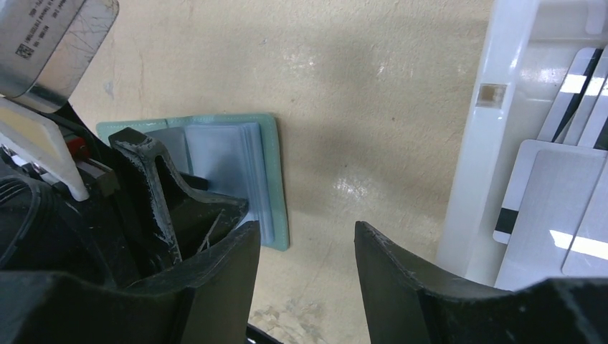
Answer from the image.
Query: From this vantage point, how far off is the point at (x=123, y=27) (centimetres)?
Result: approximately 27.1 cm
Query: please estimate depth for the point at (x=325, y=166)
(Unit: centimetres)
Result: approximately 20.8 cm
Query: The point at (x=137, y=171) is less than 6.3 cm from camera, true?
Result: no
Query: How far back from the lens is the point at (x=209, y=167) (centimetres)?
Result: approximately 24.3 cm
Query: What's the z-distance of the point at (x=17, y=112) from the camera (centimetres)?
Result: approximately 11.8 cm
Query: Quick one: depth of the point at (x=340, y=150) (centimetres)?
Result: approximately 20.0 cm
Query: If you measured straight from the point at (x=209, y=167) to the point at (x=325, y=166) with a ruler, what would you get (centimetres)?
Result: approximately 9.6 cm
